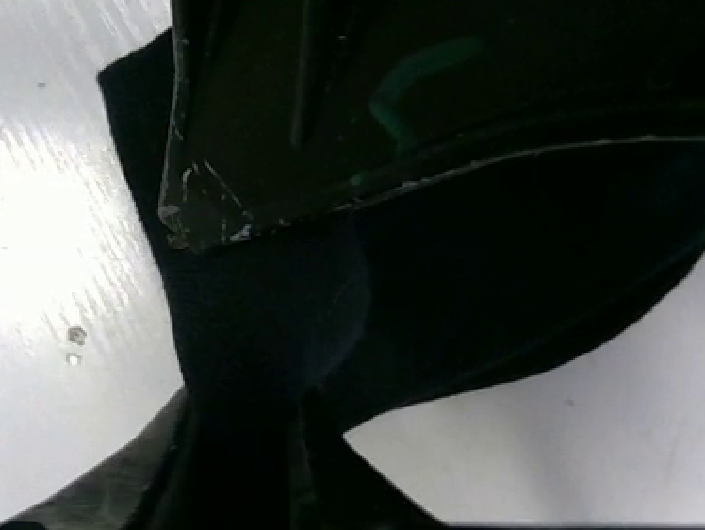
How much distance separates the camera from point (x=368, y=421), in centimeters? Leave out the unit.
16.7

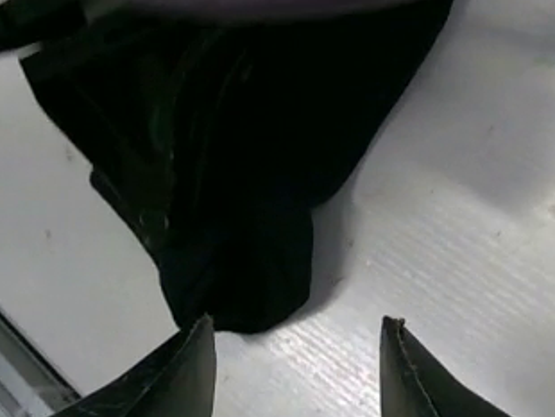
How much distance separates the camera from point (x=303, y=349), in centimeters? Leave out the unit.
26.7

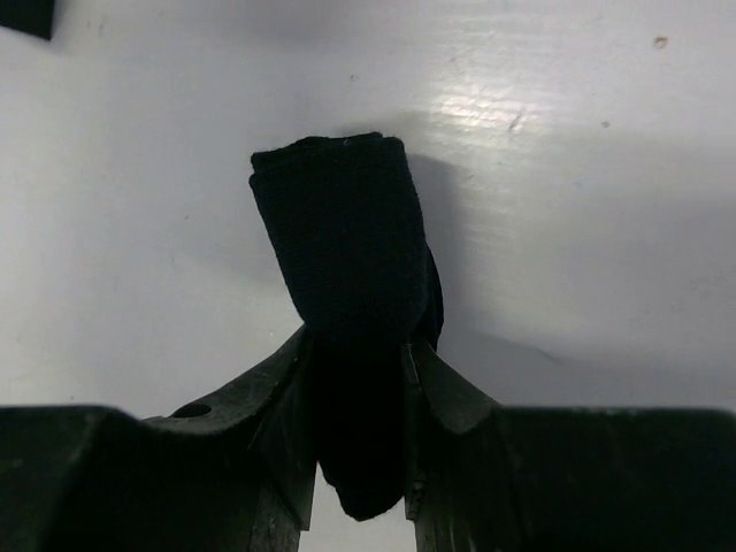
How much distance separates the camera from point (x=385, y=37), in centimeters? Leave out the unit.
14.3

